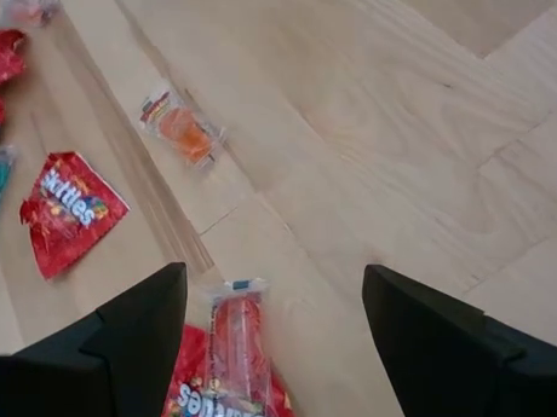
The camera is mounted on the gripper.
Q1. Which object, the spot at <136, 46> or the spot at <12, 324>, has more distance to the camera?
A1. the spot at <136, 46>

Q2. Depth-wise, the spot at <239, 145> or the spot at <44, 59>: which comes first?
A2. the spot at <239, 145>

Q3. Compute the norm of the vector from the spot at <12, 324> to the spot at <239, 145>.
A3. approximately 19.6 centimeters

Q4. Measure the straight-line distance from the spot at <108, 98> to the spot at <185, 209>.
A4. approximately 12.3 centimeters

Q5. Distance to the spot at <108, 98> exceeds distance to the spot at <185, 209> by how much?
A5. approximately 4.8 centimeters

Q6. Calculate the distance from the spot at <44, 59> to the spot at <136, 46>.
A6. approximately 9.8 centimeters

